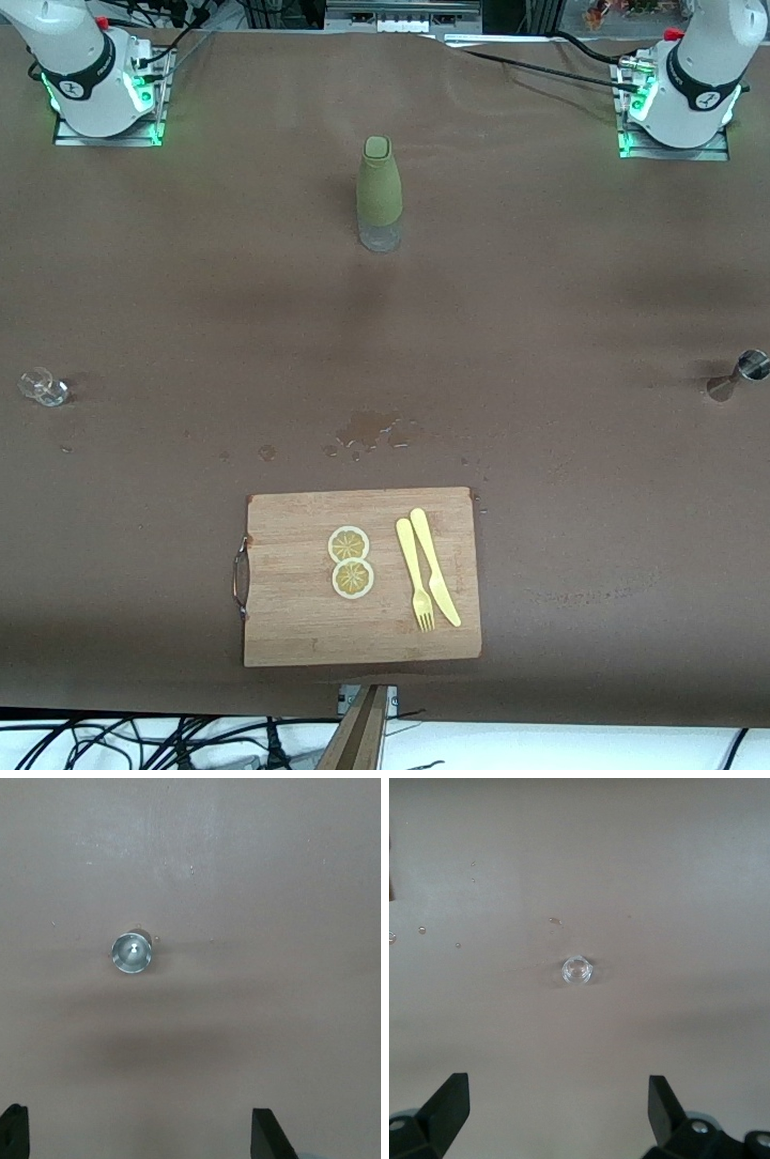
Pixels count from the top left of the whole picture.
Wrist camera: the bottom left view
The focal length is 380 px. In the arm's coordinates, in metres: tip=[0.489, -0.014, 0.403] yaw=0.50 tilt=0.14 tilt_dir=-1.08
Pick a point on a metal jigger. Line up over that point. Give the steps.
Metal jigger: pixel (132, 952)
Going straight down, the gripper lands at: (159, 949)
Gap right in the image ≈ -0.030 m
Gap up in the image ≈ 0.018 m
Image right, in the arm's axes = (cos(yaw), sin(yaw)) = (cos(0.50), sin(0.50)) = (0.878, 0.479)
Image up, in the arm's axes = (-sin(yaw), cos(yaw)) = (-0.479, 0.878)
Move = gap right · image right + gap up · image up = -0.030 · (0.878, 0.479) + 0.018 · (-0.479, 0.878) = (-0.035, 0.001) m
New position = tip + move = (0.489, -0.014) + (-0.035, 0.001) = (0.454, -0.013) m
Length of the move = √((-0.035)² + 0.001²) = 0.035 m
Lined up before the move (within 0.02 m)? 0.035 ≥ 0.02, so no
